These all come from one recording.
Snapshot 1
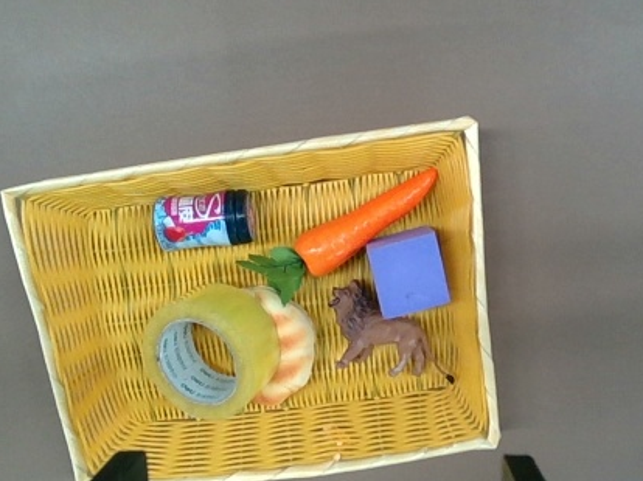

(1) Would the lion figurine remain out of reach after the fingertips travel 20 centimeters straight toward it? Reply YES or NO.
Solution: YES
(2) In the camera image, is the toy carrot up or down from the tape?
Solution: up
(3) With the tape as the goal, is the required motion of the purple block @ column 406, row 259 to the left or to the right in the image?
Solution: left
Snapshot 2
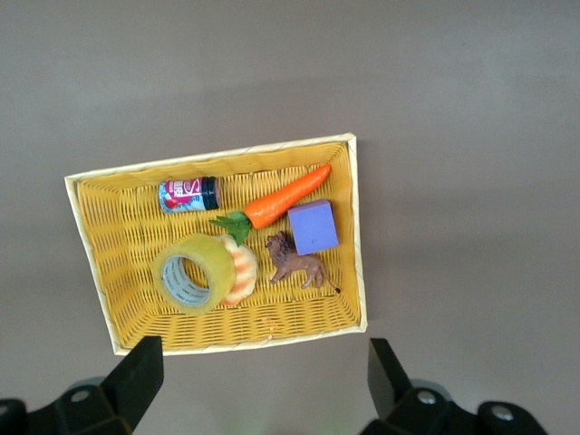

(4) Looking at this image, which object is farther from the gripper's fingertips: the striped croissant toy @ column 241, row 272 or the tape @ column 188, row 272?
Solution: the tape
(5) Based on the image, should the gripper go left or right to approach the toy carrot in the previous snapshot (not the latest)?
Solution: left
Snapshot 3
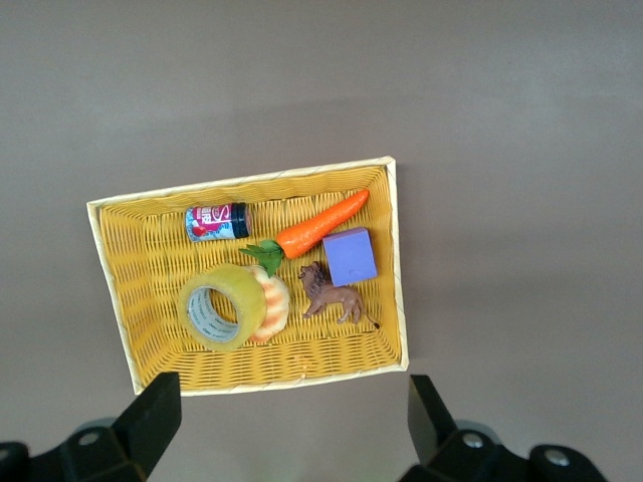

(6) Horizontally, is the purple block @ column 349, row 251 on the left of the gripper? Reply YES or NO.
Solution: NO
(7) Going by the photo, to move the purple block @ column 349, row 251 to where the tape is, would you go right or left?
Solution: left
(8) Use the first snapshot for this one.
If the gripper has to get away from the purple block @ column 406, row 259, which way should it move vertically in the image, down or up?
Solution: down
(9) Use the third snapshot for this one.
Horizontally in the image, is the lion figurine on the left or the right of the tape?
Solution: right
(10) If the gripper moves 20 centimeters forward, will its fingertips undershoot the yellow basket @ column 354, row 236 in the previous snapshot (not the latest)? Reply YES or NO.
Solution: YES
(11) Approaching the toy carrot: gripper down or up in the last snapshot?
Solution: up
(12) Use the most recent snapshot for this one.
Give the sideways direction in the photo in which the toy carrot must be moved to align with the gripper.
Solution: right
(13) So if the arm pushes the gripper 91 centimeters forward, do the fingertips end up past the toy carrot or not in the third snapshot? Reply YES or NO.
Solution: YES
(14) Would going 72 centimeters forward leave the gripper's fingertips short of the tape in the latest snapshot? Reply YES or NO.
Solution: NO
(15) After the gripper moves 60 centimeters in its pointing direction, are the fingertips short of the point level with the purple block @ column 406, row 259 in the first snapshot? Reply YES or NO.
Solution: NO
